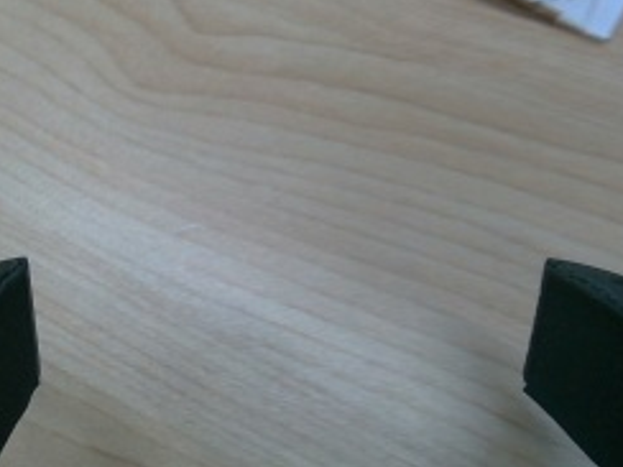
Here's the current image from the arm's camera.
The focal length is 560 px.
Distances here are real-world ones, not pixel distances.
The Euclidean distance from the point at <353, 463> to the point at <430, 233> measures 5.3 cm.
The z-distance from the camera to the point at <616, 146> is 14.1 cm.
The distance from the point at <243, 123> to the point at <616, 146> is 8.9 cm.
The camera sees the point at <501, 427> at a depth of 11.2 cm.
